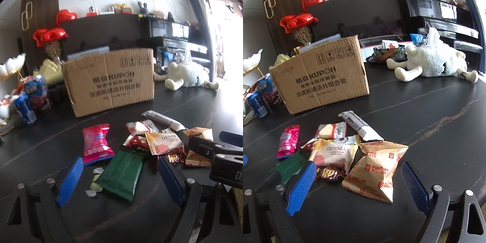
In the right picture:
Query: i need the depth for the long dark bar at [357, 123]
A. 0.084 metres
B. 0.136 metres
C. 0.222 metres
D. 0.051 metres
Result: C
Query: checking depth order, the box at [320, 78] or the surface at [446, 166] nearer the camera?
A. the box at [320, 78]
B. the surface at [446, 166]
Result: B
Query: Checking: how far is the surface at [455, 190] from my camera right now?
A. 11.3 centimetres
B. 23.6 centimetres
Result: A
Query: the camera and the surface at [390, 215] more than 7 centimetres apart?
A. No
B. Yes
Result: B
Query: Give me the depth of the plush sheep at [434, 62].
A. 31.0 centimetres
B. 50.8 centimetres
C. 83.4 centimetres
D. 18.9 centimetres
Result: A
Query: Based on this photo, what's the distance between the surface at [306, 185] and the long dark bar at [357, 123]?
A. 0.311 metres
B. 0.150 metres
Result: B
